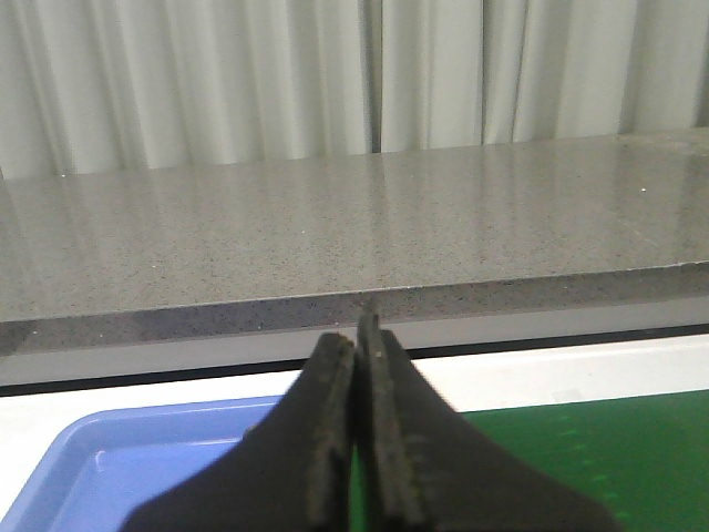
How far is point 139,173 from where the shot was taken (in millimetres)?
1144

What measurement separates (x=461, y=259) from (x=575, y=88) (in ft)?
2.34

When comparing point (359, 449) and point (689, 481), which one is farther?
point (689, 481)

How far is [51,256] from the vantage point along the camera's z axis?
0.74m

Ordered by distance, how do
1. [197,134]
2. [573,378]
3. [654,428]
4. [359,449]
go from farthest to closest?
[197,134], [573,378], [654,428], [359,449]

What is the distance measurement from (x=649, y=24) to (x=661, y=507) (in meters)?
1.06

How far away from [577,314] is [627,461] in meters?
0.26

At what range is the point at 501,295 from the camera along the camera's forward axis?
595 millimetres

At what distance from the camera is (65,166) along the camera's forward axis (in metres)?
1.17

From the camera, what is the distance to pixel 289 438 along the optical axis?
0.251 feet

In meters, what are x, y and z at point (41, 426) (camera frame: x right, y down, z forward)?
(-0.323, 0.190, 0.564)

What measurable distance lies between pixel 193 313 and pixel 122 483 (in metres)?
0.17

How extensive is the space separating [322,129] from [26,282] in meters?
0.68

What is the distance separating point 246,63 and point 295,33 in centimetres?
12.0

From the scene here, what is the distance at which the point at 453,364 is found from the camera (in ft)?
2.02

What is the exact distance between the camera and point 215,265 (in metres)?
0.68

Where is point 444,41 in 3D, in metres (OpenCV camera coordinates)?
(0.177, -0.396, 1.082)

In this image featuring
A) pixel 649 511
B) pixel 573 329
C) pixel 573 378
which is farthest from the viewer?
pixel 573 329

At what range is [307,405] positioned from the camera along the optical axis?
0.282ft

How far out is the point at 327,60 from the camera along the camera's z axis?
1116 millimetres

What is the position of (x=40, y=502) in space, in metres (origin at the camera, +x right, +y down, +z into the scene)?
(-0.258, 0.214, 0.447)

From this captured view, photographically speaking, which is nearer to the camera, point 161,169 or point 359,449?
point 359,449

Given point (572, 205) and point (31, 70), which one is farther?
point (31, 70)
